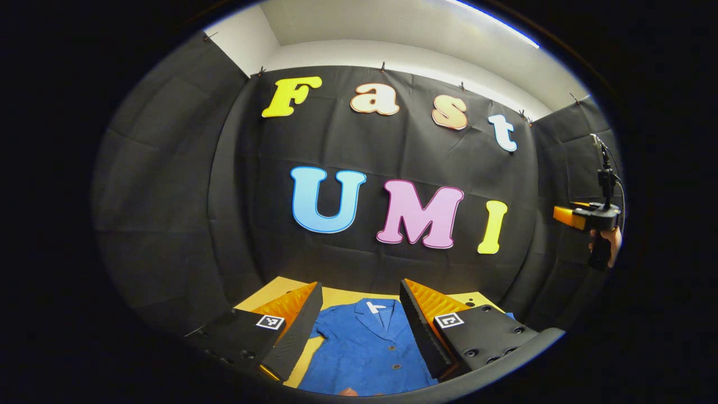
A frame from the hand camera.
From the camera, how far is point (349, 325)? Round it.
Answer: 53 cm.
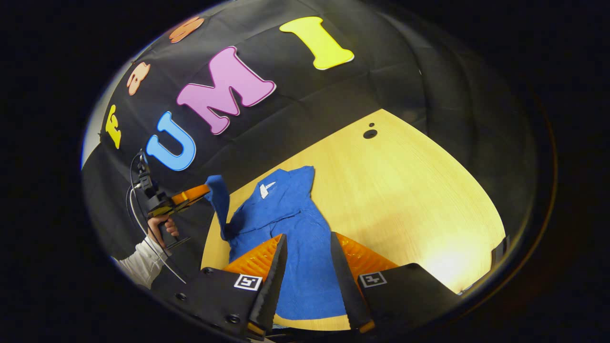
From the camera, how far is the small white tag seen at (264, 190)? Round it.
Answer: 65 cm.
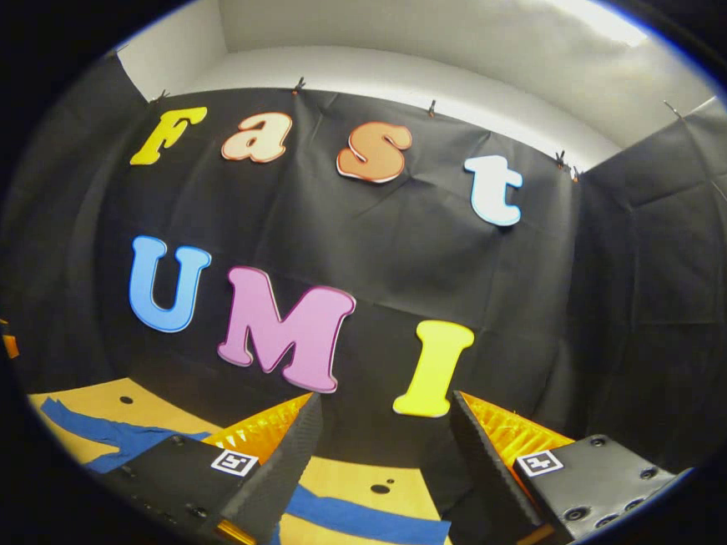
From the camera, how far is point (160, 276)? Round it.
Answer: 65 cm.
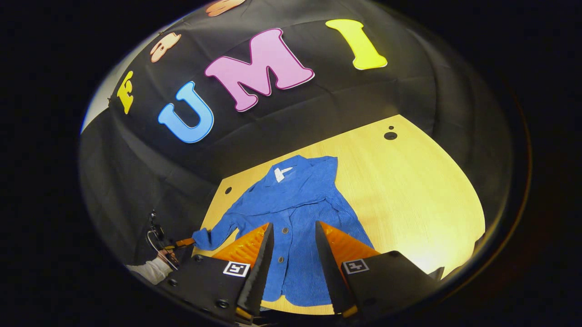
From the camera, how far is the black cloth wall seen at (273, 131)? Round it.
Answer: 64 cm.
